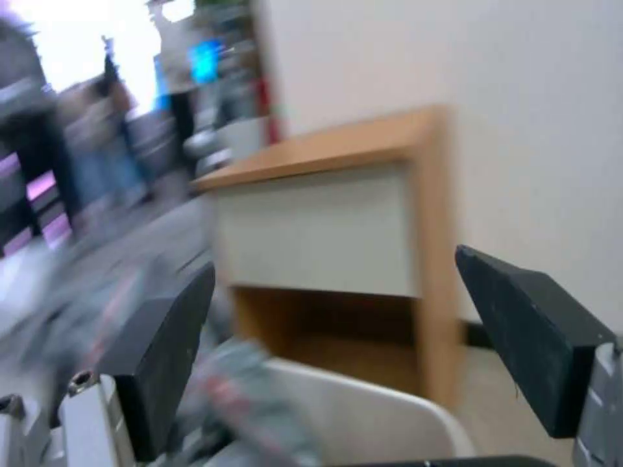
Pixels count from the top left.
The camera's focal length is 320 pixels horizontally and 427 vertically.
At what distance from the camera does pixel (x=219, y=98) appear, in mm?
2139 mm
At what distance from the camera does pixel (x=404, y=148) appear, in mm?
388 mm
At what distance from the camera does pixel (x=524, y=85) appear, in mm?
582 mm
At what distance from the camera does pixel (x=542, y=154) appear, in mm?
599 mm
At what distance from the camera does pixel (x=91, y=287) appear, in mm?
913 mm
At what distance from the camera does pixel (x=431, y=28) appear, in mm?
630 mm
